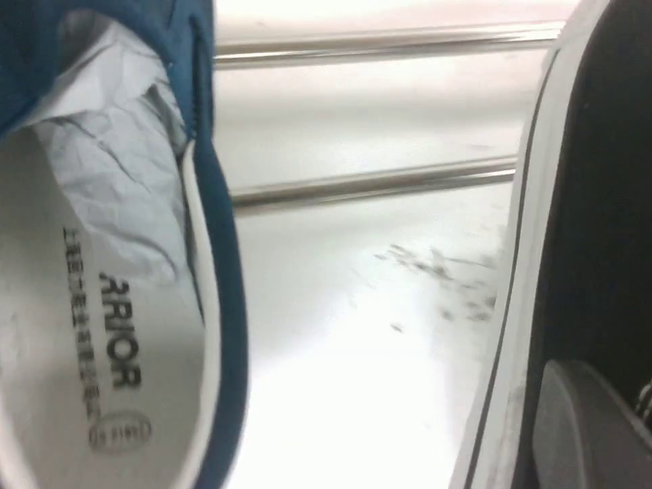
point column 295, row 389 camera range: 307 mm
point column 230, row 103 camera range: 341 mm
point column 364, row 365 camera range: 318 mm
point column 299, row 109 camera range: 351 mm
